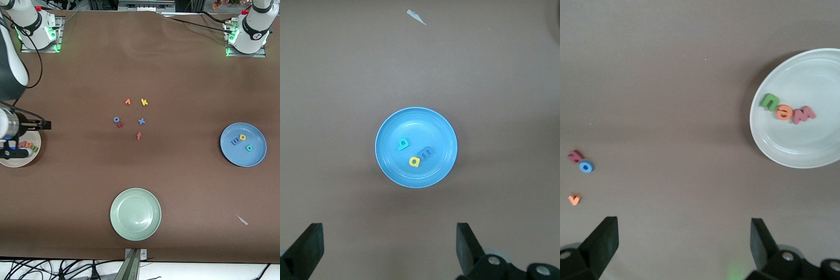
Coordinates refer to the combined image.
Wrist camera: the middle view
Distance of the blue plate at pixel [391, 169] from camera < 45 inches? yes
Distance of the spot at pixel [436, 203] from camera < 10 inches? no
Distance of the spot at pixel [324, 81] from camera < 9 inches? no
Distance of the spot at pixel [391, 213] from camera < 17 inches? no
Distance of the spot at pixel [362, 98] from camera < 50 inches? yes
Distance of the spot at pixel [515, 31] from camera < 10 inches? no
please estimate depth for the spot at pixel [386, 90]
Tell me briefly. Roughly 21.7 inches from the viewpoint.
Judging from the image, how far is the blue plate at pixel [391, 169] from the spot at pixel [324, 81]? Tell me briefly. Roughly 10.8 inches in a straight line.
